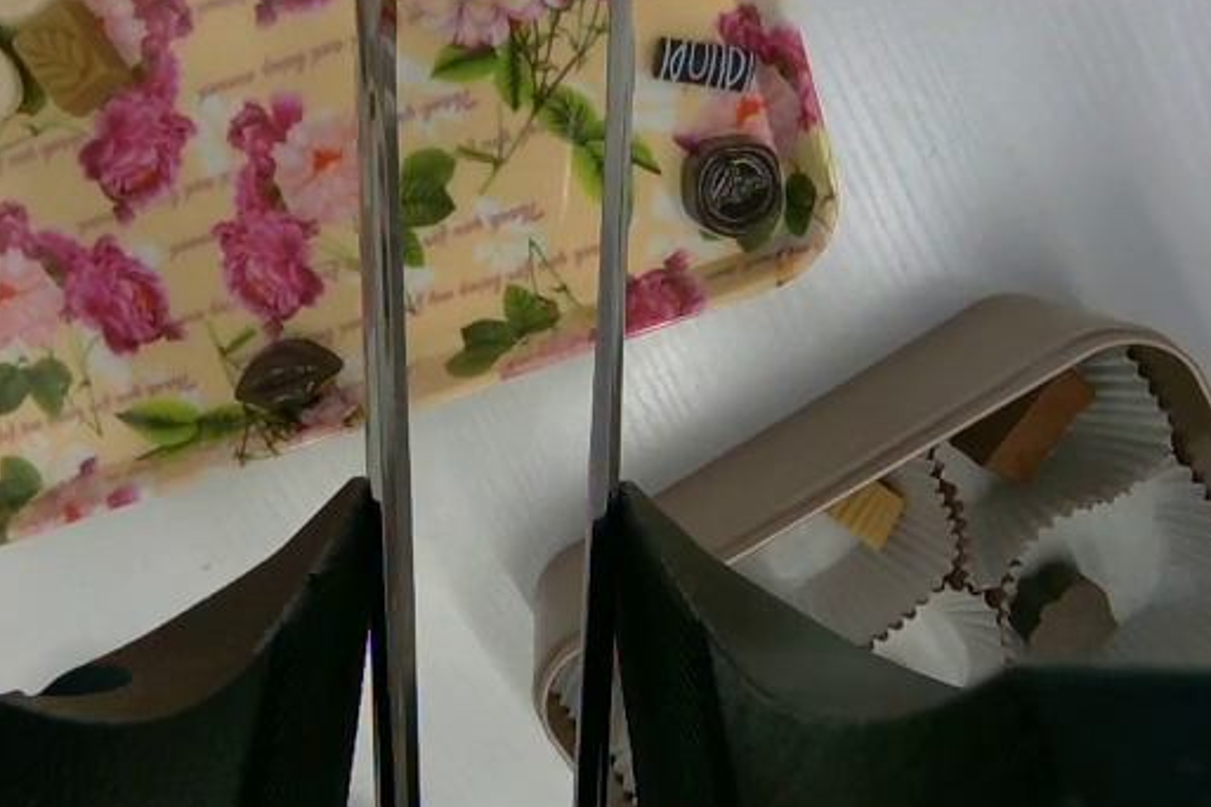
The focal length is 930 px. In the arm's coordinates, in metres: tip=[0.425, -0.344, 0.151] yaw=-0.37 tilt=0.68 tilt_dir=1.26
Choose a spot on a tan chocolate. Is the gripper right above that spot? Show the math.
Tan chocolate: at (67, 53)
Spot straight below the gripper: (514, 374)
Error right in the picture ≈ -0.117 m
Error up in the picture ≈ 0.086 m
Picture right, in the arm's axes = (cos(yaw), sin(yaw)) = (cos(-0.37), sin(-0.37)) = (0.932, -0.362)
Picture up, in the arm's axes = (-sin(yaw), cos(yaw)) = (0.362, 0.932)
Move = error right * picture right + error up * picture up = -0.117 * (0.932, -0.362) + 0.086 * (0.362, 0.932) = (-0.078, 0.123) m
Goal = tip + move = (0.425, -0.344) + (-0.078, 0.123) = (0.347, -0.221) m
Length of the move = sqrt((-0.078)^2 + 0.123^2) = 0.146 m
Lined up (within 0.02 m)? 0.146 >= 0.02, so no
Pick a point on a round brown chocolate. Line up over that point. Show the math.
Round brown chocolate: at (732, 173)
Spot straight below the gripper: (514, 374)
Error right in the picture ≈ 0.058 m
Error up in the picture ≈ 0.056 m
Picture right, in the arm's axes = (cos(yaw), sin(yaw)) = (cos(-0.37), sin(-0.37)) = (0.932, -0.362)
Picture up, in the arm's axes = (-sin(yaw), cos(yaw)) = (0.362, 0.932)
Move = error right * picture right + error up * picture up = 0.058 * (0.932, -0.362) + 0.056 * (0.362, 0.932) = (0.074, 0.031) m
Goal = tip + move = (0.425, -0.344) + (0.074, 0.031) = (0.499, -0.313) m
Length of the move = sqrt(0.074^2 + 0.031^2) = 0.080 m
Already lined up (within 0.02 m)? 0.080 >= 0.02, so no
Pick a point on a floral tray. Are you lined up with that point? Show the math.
Floral tray: at (29, 312)
Spot straight below the gripper: (514, 374)
Error right in the picture ≈ -0.146 m
Error up in the picture ≈ 0.014 m
Picture right, in the arm's axes = (cos(yaw), sin(yaw)) = (cos(-0.37), sin(-0.37)) = (0.932, -0.362)
Picture up, in the arm's axes = (-sin(yaw), cos(yaw)) = (0.362, 0.932)
Move = error right * picture right + error up * picture up = -0.146 * (0.932, -0.362) + 0.014 * (0.362, 0.932) = (-0.131, 0.066) m
Goal = tip + move = (0.425, -0.344) + (-0.131, 0.066) = (0.294, -0.278) m
Length of the move = sqrt((-0.131)^2 + 0.066^2) = 0.147 m
Lined up (within 0.02 m)? 0.147 >= 0.02, so no
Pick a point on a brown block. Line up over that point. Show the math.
Brown block: at (1020, 432)
Spot straight below the gripper: (514, 374)
Error right in the picture ≈ 0.140 m
Error up in the picture ≈ -0.013 m
Picture right, in the arm's axes = (cos(yaw), sin(yaw)) = (cos(-0.37), sin(-0.37)) = (0.932, -0.362)
Picture up, in the arm's axes = (-sin(yaw), cos(yaw)) = (0.362, 0.932)
Move = error right * picture right + error up * picture up = 0.140 * (0.932, -0.362) + (-0.013) * (0.362, 0.932) = (0.126, -0.063) m
Goal = tip + move = (0.425, -0.344) + (0.126, -0.063) = (0.551, -0.407) m
Length of the move = sqrt(0.126^2 + (-0.063)^2) = 0.141 m
Already lined up (within 0.02 m)? 0.141 >= 0.02, so no
